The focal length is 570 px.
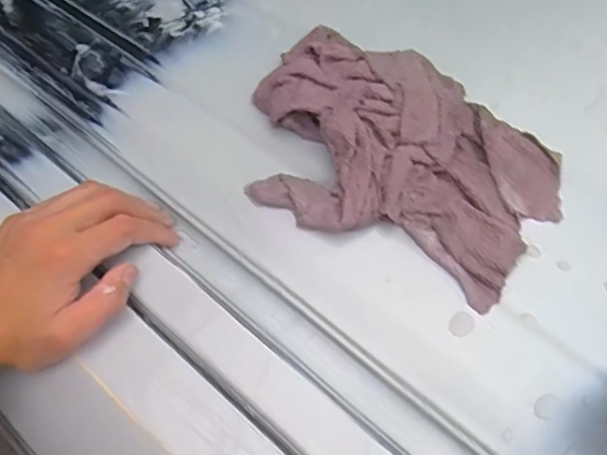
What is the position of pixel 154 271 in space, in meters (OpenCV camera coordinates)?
(-0.098, 0.029, 0.373)

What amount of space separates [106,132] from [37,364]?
0.184m

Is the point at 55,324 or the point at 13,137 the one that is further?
the point at 13,137

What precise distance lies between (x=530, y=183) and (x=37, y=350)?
0.329 meters

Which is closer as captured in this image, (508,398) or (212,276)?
(508,398)

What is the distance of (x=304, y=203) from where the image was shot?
14.55 inches

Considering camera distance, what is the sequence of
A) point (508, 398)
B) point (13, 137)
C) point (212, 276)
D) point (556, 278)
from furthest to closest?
point (13, 137)
point (212, 276)
point (556, 278)
point (508, 398)

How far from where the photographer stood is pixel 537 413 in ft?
1.005

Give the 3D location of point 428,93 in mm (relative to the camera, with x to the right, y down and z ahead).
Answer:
(86, -92, 389)

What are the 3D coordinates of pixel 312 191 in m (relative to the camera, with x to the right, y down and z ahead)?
(0.006, -0.024, 0.379)

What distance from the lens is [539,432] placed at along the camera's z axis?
0.302 metres

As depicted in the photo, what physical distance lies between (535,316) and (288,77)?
0.233m

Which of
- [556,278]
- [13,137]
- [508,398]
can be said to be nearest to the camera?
[508,398]

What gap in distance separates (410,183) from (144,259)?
0.181m

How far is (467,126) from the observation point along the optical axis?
1.310 feet

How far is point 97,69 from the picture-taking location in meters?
0.470

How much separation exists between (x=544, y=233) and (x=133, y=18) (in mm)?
392

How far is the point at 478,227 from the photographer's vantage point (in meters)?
0.359

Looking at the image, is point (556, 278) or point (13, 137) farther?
point (13, 137)

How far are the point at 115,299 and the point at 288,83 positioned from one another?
192mm

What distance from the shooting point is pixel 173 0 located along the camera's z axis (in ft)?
1.690

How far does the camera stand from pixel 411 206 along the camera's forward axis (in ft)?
1.220

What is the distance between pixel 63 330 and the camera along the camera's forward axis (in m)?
0.328
